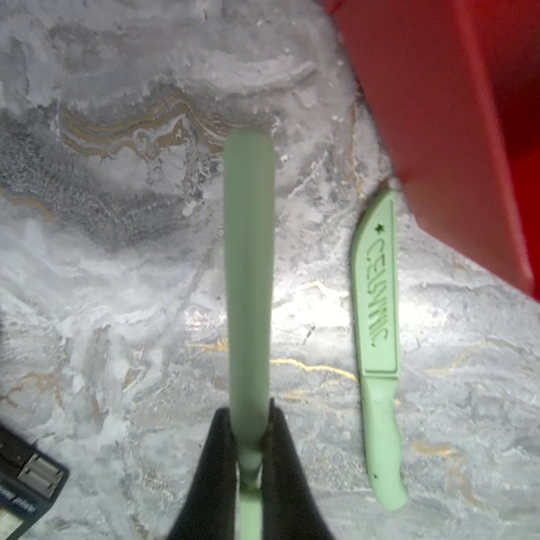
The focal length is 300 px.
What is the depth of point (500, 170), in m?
0.067
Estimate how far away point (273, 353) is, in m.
0.155
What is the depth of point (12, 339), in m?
0.152
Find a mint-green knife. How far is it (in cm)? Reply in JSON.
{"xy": [373, 255], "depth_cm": 13.3}
